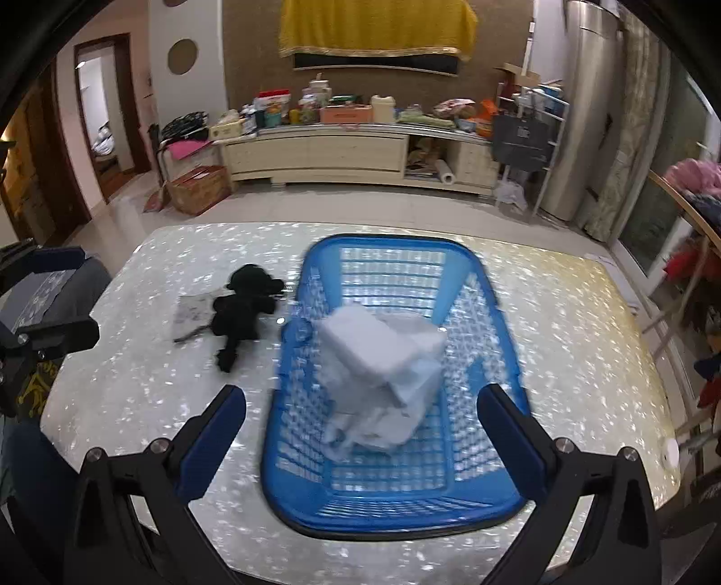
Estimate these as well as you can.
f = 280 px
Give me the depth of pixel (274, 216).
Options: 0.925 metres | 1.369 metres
1.369 metres
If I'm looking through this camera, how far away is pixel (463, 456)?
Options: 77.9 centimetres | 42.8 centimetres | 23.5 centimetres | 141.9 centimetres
23.5 centimetres
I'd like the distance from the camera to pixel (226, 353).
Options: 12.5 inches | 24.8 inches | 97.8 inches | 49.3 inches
12.5 inches
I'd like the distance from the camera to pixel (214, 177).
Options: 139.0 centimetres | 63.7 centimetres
139.0 centimetres
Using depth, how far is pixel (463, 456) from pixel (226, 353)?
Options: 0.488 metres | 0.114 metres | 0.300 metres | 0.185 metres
0.300 metres
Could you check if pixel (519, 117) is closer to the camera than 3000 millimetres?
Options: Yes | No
Yes
